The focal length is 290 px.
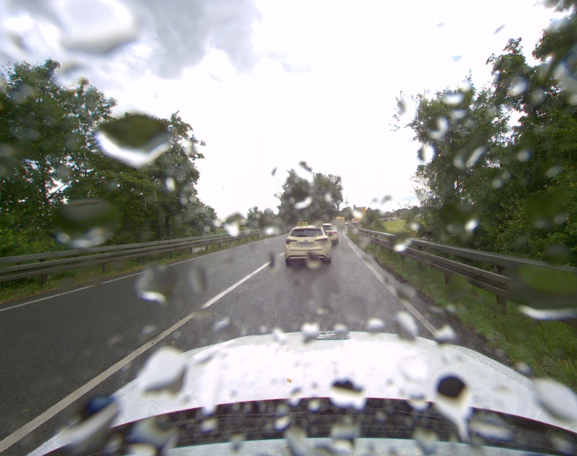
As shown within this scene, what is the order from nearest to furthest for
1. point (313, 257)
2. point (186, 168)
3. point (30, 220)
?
point (313, 257) → point (30, 220) → point (186, 168)

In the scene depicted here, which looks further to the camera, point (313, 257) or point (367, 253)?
point (367, 253)

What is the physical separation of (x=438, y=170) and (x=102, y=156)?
54.0 ft

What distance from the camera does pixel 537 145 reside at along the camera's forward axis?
740 centimetres

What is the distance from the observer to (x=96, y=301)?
6450mm

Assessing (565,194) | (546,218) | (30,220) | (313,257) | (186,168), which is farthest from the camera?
(186,168)

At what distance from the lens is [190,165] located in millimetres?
17533

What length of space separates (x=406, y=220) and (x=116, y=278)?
11631 mm

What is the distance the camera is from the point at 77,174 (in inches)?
675

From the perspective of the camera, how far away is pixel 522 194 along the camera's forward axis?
6930mm

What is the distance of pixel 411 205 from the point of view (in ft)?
44.8

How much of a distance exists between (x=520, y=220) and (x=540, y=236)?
63 centimetres

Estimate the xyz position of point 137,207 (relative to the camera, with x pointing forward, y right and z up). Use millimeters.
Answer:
(15178, -7294, 1009)

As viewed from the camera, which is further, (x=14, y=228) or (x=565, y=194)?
(x=14, y=228)

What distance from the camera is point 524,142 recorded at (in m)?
7.26

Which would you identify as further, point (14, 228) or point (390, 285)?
point (14, 228)

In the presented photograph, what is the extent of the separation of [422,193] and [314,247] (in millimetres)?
7585

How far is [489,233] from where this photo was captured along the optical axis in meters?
7.14

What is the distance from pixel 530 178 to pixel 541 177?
30 centimetres

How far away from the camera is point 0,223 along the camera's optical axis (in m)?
10.3

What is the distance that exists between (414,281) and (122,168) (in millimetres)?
14582

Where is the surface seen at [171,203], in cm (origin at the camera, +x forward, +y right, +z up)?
(1902, -717, 151)

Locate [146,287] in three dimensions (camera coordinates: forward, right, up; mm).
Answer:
(7728, -3491, -1471)
